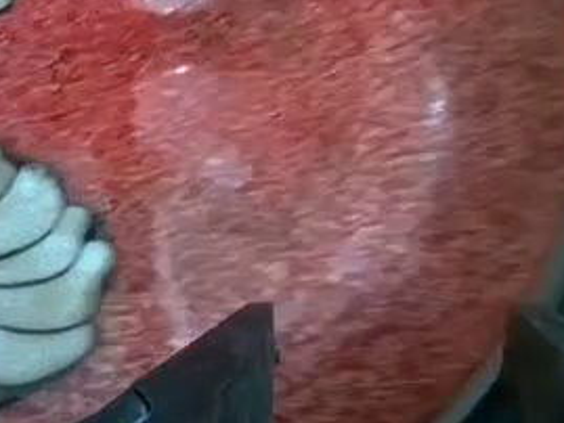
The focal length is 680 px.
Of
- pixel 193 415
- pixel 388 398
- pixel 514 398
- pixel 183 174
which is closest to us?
pixel 193 415

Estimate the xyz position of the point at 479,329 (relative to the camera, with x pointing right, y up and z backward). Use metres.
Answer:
(0.040, -0.024, -0.134)

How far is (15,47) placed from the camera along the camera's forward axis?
16.1 cm

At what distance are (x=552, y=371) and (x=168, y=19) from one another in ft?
0.389

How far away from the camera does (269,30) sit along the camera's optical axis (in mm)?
162

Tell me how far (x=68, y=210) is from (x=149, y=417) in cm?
8.8

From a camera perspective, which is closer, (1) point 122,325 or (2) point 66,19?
(1) point 122,325

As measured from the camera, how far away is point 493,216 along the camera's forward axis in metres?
0.143

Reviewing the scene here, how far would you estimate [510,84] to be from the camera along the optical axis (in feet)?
0.497

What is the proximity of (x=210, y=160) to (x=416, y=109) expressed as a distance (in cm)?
4.7

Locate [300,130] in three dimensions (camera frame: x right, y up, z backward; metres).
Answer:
(0.005, 0.018, -0.153)

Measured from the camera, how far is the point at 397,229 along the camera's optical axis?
0.145m

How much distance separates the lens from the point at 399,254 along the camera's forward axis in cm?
14.3

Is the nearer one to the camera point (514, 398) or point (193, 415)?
point (193, 415)

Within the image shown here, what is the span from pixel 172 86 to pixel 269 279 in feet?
0.163

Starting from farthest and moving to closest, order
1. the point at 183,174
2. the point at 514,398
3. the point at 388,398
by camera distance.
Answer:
1. the point at 183,174
2. the point at 388,398
3. the point at 514,398

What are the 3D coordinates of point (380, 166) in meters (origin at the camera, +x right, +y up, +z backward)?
(0.022, 0.010, -0.149)

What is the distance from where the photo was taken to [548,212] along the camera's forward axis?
140 millimetres

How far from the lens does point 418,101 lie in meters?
0.154

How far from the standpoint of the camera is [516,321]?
9.8cm

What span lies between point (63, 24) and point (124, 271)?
61 millimetres

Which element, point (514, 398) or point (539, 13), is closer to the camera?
point (514, 398)

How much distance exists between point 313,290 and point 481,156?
1.86 inches
